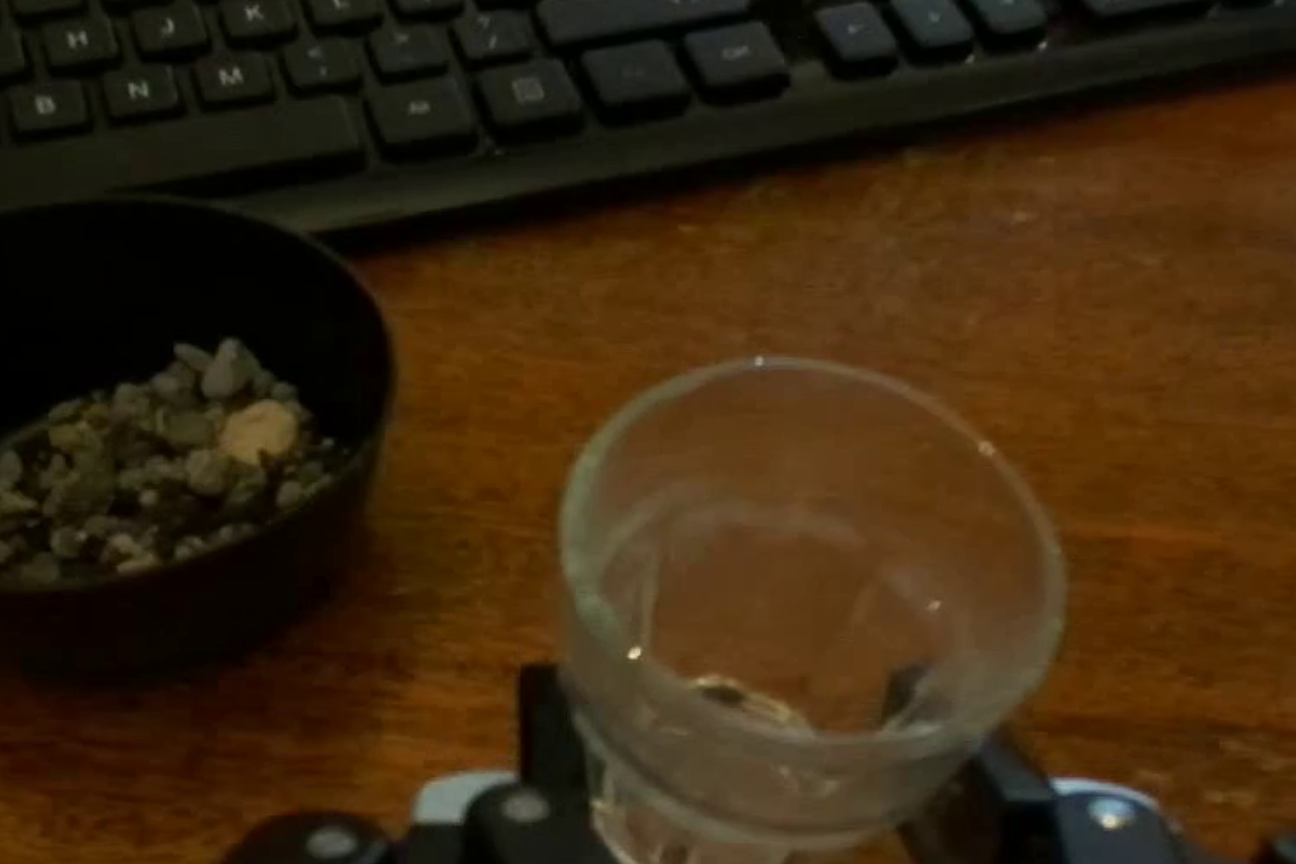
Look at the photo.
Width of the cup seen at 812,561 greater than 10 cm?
nope

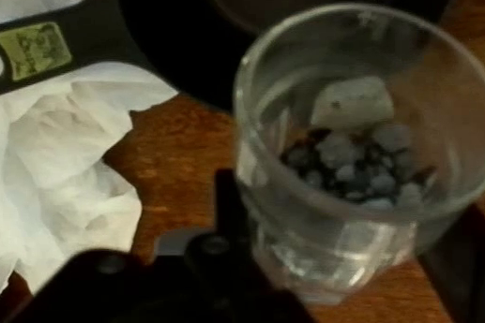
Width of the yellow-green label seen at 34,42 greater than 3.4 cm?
nope

